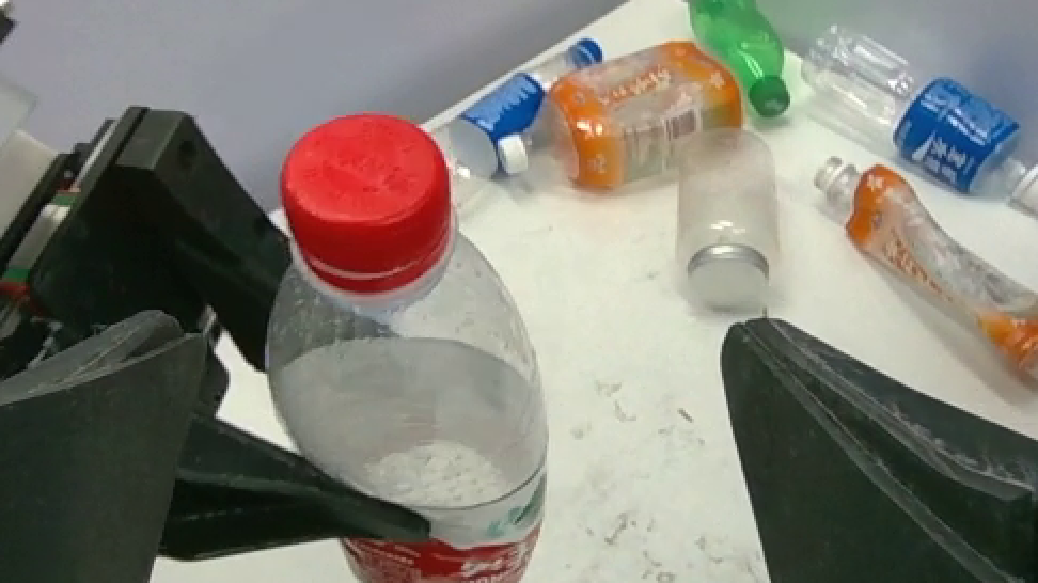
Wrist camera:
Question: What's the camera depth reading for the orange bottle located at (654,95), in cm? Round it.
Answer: 74

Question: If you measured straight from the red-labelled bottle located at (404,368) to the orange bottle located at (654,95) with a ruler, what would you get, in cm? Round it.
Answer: 58

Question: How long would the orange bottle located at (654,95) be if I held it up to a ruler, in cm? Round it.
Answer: 15

